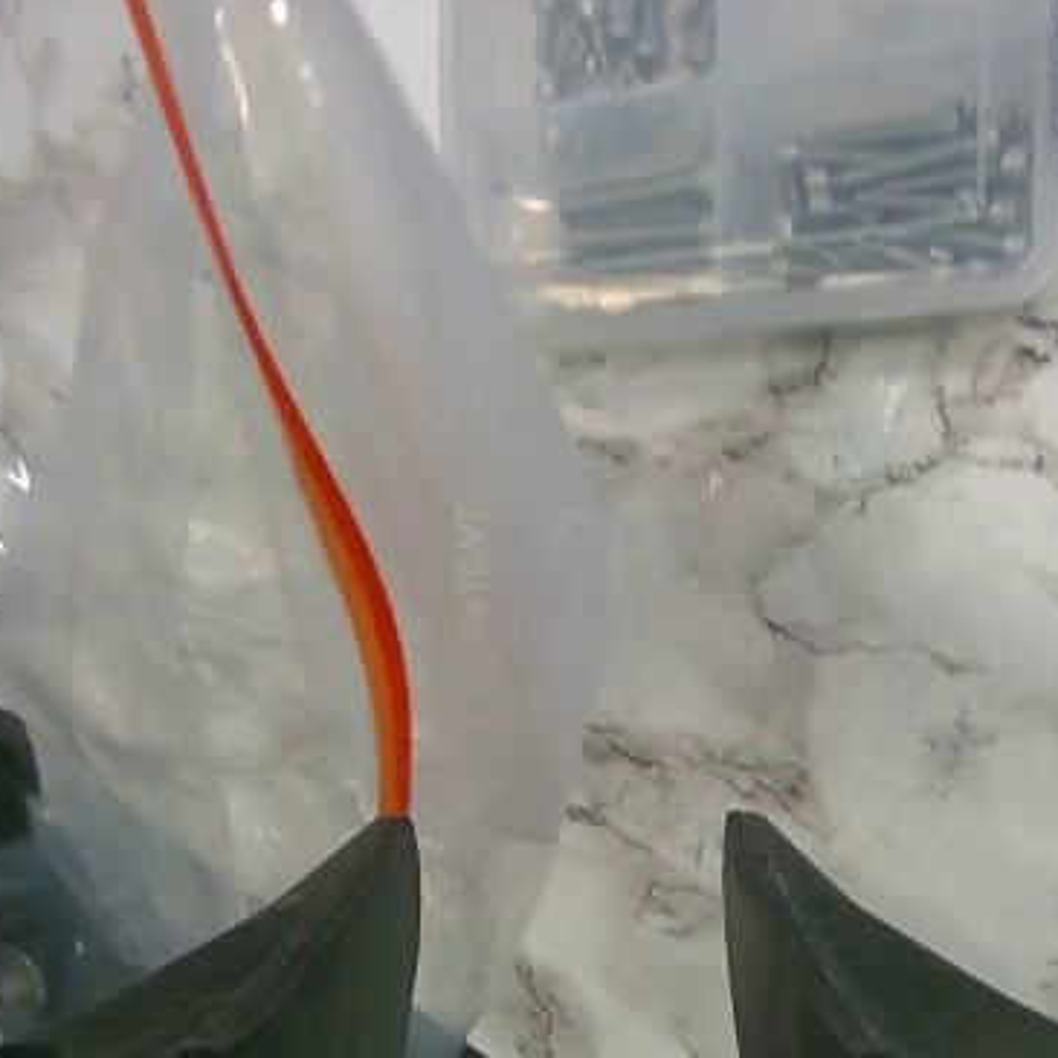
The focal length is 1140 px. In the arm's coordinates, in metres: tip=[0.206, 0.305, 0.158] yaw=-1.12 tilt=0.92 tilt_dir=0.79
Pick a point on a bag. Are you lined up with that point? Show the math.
Bag: pixel (288, 592)
Spot straight below the gripper: (827, 758)
Error right in the picture ≈ -0.163 m
Error up in the picture ≈ 0.047 m
Picture right, in the arm's axes = (cos(yaw), sin(yaw)) = (cos(-1.12), sin(-1.12)) = (0.436, -0.900)
Picture up, in the arm's axes = (-sin(yaw), cos(yaw)) = (0.900, 0.436)
Move = error right * picture right + error up * picture up = -0.163 * (0.436, -0.900) + 0.047 * (0.900, 0.436) = (-0.029, 0.167) m
Target = tip + move = (0.206, 0.305) + (-0.029, 0.167) = (0.177, 0.472) m
Distance to move = sqrt((-0.029)^2 + 0.167^2) = 0.169 m
Lined up (within 0.02 m)? 0.169 >= 0.02, so no
